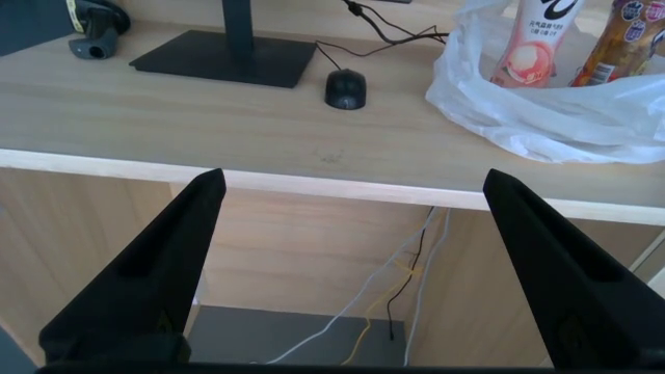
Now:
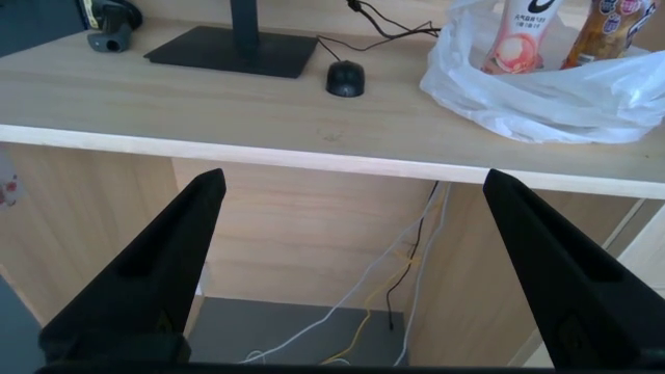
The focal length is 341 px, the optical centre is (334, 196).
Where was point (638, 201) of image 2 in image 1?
[663, 230]
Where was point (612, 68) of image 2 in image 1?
[648, 85]
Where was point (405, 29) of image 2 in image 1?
[409, 34]
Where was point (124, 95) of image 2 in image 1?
[104, 108]
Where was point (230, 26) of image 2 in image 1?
[222, 30]
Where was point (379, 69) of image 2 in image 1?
[382, 77]
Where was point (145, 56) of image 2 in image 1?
[131, 64]
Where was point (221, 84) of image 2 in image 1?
[212, 96]
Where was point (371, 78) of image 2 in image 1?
[373, 88]
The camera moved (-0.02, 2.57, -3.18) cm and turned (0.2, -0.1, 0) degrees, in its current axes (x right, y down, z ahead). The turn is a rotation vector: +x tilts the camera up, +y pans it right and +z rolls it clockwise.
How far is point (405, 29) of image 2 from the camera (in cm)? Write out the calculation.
Match in image 1: (409, 34)
Lens distortion: small
Without the rotation = (409, 34) rotated by (-0.2, 0.1, 0) degrees = (409, 35)
Shift in y = 35 − 29 = 6 px, too small to triangulate
Depth by eye ≈ 71.1 cm
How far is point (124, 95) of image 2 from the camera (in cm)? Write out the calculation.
Match in image 1: (104, 108)
Lens distortion: small
Without the rotation = (104, 108) rotated by (-0.2, 0.1, 0) degrees = (105, 109)
Shift in x = 105 − 124 = -19 px
Pixels from centre = 105 − 334 = -229 px
Depth = (focal length × move right − pixels from centre × move ahead) ÷ shift = (341 × (-0.02) − (-229) × (-3.18)) ÷ (-19) = (-6.82 − 728.22) ÷ (-19) = -735.04 ÷ (-19) = 38.7 cm
